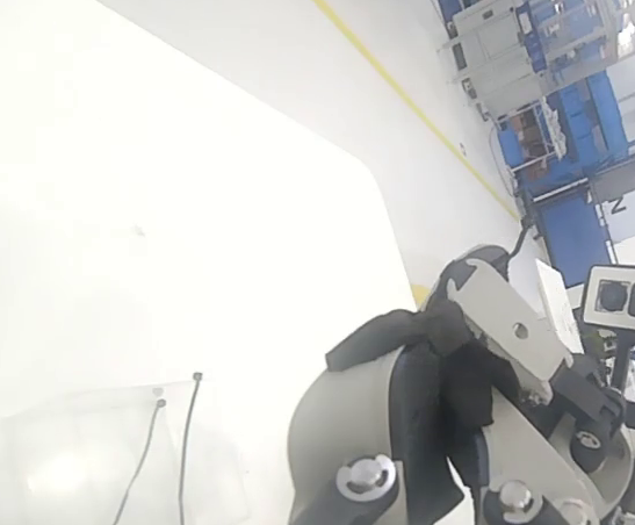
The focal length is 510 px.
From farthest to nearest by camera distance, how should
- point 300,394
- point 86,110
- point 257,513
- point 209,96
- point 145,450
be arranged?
point 209,96 → point 300,394 → point 86,110 → point 257,513 → point 145,450

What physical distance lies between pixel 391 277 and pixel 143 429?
0.457m

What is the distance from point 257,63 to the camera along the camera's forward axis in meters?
2.128

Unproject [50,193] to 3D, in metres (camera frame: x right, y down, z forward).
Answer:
(-0.149, -0.032, 0.376)

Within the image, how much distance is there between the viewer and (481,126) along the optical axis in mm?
5553

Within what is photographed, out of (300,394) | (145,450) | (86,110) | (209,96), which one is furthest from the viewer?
(209,96)

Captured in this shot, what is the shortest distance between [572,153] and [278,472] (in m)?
5.752

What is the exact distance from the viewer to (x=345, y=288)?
0.623 metres

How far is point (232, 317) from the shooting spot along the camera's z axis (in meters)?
0.453

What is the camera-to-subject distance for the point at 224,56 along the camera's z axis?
197.8 centimetres

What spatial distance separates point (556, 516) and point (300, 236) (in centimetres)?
51.8

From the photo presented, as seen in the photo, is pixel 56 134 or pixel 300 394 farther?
pixel 300 394

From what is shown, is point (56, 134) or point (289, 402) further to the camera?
point (289, 402)

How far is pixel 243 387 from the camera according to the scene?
42.9 cm

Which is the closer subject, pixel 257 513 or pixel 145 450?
pixel 145 450

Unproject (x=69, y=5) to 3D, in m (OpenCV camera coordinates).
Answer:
(-0.158, -0.167, 0.460)

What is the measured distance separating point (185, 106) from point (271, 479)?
1.062 feet

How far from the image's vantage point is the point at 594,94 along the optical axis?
515.5cm

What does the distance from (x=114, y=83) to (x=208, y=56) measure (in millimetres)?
1514

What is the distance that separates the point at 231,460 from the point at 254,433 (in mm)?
33

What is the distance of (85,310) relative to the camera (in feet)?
1.164

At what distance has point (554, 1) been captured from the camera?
16.999 feet

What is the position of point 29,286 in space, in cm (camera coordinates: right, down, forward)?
(-14.9, 2.0, 33.7)
